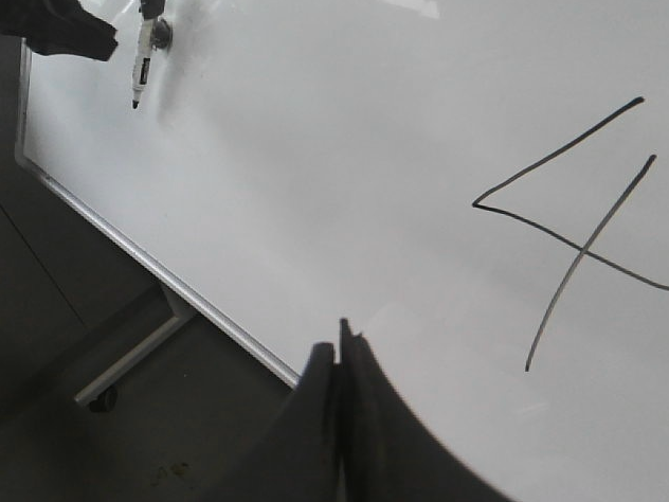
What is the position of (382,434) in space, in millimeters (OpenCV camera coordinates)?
(7, 27, 77)

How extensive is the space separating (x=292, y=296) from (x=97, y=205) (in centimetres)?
32.6

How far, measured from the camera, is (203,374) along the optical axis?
50.41 inches

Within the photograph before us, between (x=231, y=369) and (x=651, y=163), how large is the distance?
44.00 inches

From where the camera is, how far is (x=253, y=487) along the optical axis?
2.55 inches

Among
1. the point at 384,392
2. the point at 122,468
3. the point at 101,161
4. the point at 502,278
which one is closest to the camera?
the point at 384,392

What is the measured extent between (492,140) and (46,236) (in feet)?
3.14

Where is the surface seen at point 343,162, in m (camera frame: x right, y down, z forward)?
(0.008, -0.074, 0.435)

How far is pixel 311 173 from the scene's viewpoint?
17.94 inches

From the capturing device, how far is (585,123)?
326 mm

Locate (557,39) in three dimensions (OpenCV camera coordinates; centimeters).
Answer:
(13.9, -13.2, 32.6)

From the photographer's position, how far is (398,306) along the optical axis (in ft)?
1.41

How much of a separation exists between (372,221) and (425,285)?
67 mm

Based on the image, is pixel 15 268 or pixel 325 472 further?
pixel 15 268

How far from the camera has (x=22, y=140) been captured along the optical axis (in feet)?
2.46

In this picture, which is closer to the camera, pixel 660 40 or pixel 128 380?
pixel 660 40

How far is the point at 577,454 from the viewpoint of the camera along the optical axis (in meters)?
0.36

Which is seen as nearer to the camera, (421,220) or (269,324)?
(421,220)

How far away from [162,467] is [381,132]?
102.3 cm

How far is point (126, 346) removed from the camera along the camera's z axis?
52.75 inches

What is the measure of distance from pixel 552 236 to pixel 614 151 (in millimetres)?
64

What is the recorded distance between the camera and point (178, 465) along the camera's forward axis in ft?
3.78

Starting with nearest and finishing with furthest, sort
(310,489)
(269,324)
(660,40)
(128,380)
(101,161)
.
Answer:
(310,489) → (660,40) → (269,324) → (101,161) → (128,380)
